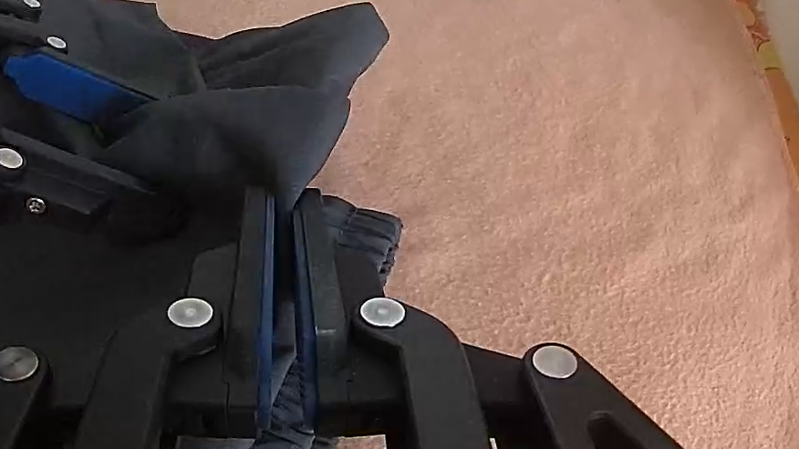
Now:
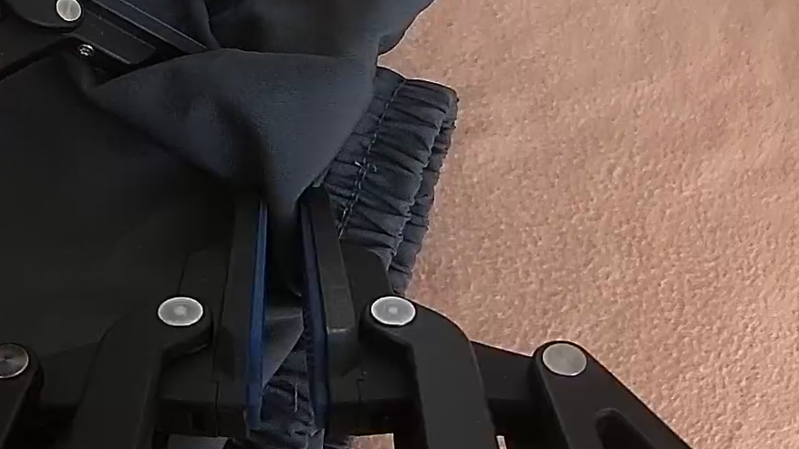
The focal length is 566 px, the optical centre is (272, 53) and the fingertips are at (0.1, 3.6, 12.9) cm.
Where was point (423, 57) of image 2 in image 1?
[372, 179]
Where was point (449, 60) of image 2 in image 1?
[395, 182]
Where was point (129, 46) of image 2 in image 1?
[81, 196]
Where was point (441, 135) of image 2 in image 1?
[387, 257]
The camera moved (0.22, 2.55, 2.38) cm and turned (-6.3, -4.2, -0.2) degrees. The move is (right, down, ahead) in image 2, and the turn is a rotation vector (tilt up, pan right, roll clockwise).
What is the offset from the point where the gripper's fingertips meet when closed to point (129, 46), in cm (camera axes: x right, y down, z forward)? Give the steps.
Same point in image 1: (81, 196)
Lens distortion: too large to triangulate
Depth by eye ≈ 13.2 cm
Right of the camera = (x - centre x) * depth / focal length = (129 - 272) * 13.2 / 566 = -3.3 cm
Down from the camera = (y - centre y) * depth / focal length = (46 - 53) * 13.2 / 566 = -0.2 cm
From the fingertips = (right, down, depth) - fingertips = (-3.3, -0.2, 13.2) - (0.1, 3.6, 12.9) = (-3.4, -3.8, 0.3) cm
Between the fingers? no
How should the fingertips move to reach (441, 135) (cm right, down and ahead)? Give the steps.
Same point in image 1: (387, 257)
Lens distortion: too large to triangulate
Depth by eye ≈ 14.4 cm
Right of the camera ≈ 4.5 cm
Down from the camera ≈ 2.2 cm
From the fingertips = (right, down, depth) - fingertips = (4.5, 2.2, 14.4) - (0.1, 3.6, 12.9) = (4.4, -1.4, 1.5) cm
Between the fingers? no
